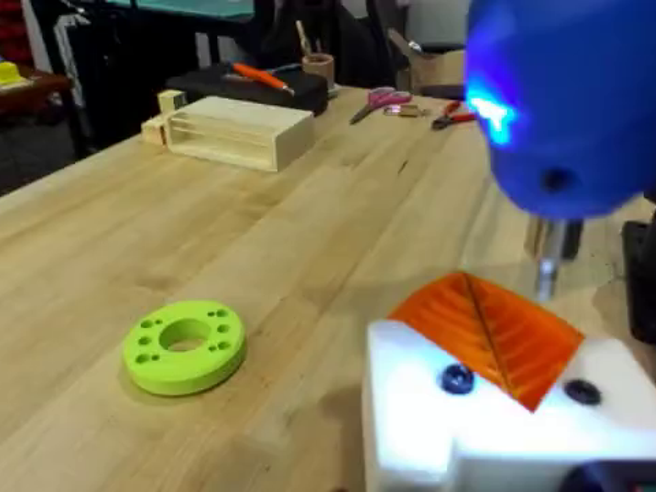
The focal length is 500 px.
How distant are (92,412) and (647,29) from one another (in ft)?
1.23

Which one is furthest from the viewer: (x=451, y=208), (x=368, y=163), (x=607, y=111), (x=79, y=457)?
(x=368, y=163)

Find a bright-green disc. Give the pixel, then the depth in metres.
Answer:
(185,347), 0.393 metres

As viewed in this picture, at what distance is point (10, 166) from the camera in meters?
2.77

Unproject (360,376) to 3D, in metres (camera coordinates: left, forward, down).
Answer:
(-0.024, 0.371, 0.098)

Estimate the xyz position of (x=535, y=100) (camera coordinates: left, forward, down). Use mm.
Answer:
(-36, 84, -25)

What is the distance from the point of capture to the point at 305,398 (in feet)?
1.16

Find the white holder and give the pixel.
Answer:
(511, 424)

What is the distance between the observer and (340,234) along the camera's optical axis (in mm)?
541

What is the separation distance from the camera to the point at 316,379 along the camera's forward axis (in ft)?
1.21

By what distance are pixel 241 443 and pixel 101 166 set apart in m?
0.51

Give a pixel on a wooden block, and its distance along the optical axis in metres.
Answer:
(233, 130), 0.691 metres

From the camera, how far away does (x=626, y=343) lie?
397 millimetres

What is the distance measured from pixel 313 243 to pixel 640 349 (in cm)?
31.0

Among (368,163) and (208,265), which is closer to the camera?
(208,265)

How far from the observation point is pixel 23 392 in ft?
1.19

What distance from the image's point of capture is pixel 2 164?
2793 mm

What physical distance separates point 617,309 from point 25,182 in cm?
283.4

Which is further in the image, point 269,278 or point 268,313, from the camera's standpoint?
point 269,278

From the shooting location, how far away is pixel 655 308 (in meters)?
0.42
